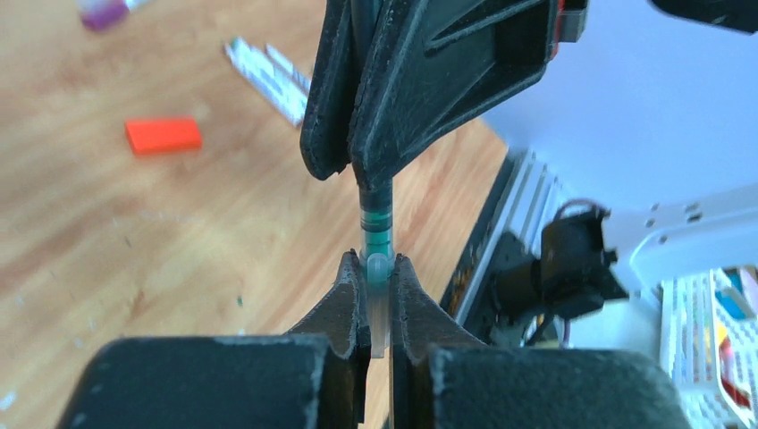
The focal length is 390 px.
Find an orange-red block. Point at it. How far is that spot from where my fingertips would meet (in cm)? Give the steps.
Where the fingertips would meet: pixel (382, 263), depth ~ 14.9 cm
Orange-red block: pixel (159, 136), depth ~ 30.1 cm
Ahead = object depth - fingertip depth = 30.1 - 14.9 = 15.2 cm
Right of the fingertips ~ -17.6 cm
Down from the fingertips ~ -8.2 cm
Distance = sqrt(ahead**2 + right**2 + down**2) = sqrt(15.2**2 + (-17.6)**2 + (-8.2)**2) = 24.7 cm
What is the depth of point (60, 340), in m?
0.229
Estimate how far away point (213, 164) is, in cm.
33.0
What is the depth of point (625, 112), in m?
0.564
